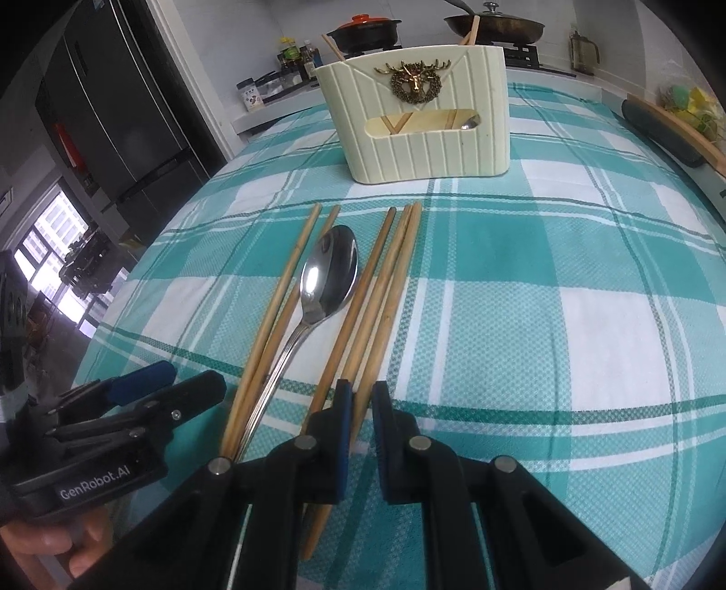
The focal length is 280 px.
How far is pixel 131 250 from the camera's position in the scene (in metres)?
1.365

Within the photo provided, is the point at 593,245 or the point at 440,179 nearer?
the point at 593,245

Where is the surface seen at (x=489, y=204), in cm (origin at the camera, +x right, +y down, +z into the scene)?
(10.4, -8.6, 19.0)

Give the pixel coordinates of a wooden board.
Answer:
[689,133]

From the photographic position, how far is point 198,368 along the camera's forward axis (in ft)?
0.565

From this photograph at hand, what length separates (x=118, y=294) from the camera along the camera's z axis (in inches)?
11.98

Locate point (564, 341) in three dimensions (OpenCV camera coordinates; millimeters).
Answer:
(108, 14, 116)

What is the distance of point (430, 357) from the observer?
134 mm

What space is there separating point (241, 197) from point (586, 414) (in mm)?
407

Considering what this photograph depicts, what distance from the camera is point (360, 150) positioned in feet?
0.717

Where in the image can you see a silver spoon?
(328, 274)

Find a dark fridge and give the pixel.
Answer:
(113, 113)

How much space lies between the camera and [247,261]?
228mm

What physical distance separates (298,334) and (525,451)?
0.451ft

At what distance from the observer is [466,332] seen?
5.40 inches

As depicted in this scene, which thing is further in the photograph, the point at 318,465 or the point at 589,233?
the point at 589,233

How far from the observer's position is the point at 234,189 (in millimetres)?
356

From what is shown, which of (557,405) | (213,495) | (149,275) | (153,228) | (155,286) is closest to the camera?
(213,495)

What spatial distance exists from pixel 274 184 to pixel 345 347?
26.8 cm

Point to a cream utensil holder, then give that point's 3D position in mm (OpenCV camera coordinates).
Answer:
[418,113], at (48, -161, 179)

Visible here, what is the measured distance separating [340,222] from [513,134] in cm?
26.7
